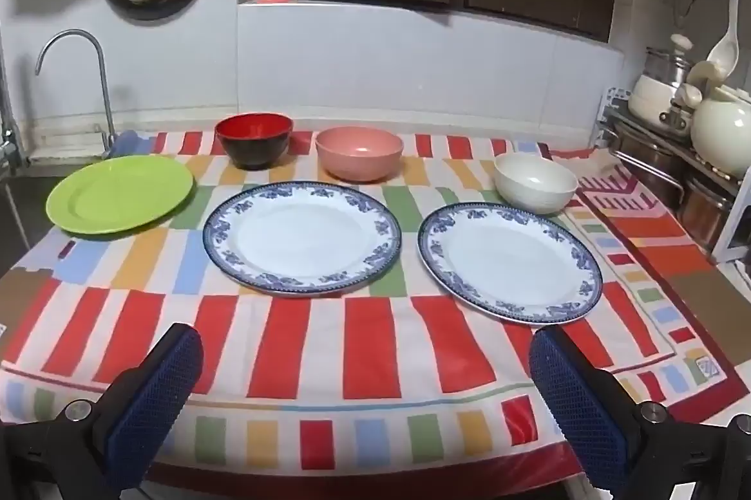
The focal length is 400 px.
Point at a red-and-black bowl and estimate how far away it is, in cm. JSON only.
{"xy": [254, 141], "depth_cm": 49.5}
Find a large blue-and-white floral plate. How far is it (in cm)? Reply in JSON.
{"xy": [497, 257], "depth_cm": 40.2}
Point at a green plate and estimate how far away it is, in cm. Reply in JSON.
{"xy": [122, 193], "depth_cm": 45.1}
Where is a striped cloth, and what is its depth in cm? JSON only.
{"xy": [379, 379], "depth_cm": 26.5}
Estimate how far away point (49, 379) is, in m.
0.21
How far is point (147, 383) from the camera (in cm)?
7.4
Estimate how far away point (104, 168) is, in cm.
48.3
